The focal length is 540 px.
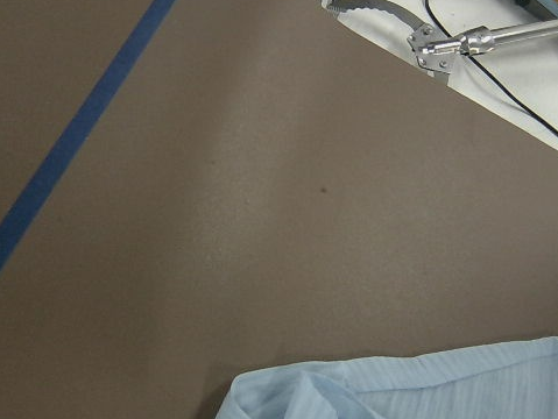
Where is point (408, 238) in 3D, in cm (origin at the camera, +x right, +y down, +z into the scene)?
(7.1, 1.6, 29.6)

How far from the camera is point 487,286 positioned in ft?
0.99

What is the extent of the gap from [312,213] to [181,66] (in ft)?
0.34

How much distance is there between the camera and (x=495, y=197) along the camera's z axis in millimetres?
330

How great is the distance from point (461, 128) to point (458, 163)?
27 mm

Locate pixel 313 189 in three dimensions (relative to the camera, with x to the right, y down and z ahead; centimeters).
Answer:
(1.9, -1.1, 28.7)

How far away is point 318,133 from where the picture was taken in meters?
0.30

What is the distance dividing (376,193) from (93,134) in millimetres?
150

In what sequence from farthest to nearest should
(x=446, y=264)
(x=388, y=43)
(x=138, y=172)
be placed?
1. (x=388, y=43)
2. (x=446, y=264)
3. (x=138, y=172)

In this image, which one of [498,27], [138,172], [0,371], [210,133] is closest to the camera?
[0,371]

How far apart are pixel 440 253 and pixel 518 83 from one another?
0.33 m

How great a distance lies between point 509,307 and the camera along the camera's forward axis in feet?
0.99

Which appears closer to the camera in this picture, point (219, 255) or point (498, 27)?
point (219, 255)

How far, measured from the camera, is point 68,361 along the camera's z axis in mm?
215

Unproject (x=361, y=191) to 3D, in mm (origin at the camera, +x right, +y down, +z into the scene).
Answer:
(46, -10, 297)

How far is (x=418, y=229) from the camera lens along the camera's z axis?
11.83 inches

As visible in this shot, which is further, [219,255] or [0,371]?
[219,255]

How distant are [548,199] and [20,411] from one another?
0.32 meters

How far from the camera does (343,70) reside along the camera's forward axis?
32.6 cm

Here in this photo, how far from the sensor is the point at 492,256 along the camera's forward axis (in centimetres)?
31.2

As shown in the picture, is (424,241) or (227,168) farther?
(424,241)

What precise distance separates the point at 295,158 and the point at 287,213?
0.108 feet

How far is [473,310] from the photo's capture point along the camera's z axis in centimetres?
29.3
